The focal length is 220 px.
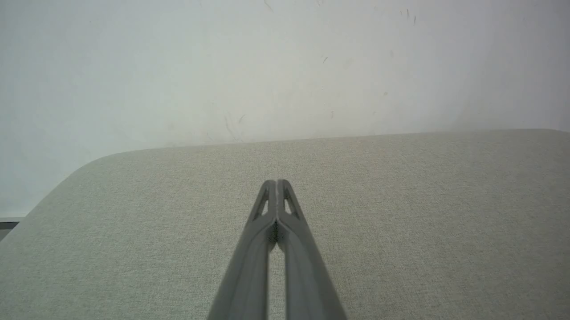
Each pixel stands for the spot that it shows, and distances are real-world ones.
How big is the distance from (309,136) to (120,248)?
1.580ft

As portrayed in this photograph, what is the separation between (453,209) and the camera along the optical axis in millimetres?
269

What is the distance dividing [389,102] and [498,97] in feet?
0.953

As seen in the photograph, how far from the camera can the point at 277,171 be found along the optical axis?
13.76 inches

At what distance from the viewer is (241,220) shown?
10.72 inches

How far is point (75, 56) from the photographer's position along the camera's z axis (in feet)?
1.552

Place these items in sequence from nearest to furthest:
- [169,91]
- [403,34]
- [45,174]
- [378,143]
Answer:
[378,143], [403,34], [169,91], [45,174]

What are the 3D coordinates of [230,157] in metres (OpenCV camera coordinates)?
(-0.098, -0.025, 0.401)

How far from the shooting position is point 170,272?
22.0 cm

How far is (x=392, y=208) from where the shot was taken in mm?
274

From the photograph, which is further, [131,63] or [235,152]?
[131,63]

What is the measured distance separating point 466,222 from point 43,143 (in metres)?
0.965

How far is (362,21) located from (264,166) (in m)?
0.385

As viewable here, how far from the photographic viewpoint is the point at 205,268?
223mm

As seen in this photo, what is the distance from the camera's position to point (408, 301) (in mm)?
190

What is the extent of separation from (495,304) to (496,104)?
60.0cm

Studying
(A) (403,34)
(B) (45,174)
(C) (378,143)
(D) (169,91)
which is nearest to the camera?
(C) (378,143)

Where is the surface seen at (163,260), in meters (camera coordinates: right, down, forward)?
(-0.130, 0.097, 0.231)

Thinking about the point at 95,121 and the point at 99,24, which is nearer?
the point at 99,24

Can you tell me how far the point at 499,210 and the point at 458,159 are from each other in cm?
11.3

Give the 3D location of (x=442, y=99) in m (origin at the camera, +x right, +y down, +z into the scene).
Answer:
(0.407, -0.183, 0.546)

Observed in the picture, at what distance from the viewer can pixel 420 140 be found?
40.9cm

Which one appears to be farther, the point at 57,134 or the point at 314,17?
the point at 57,134
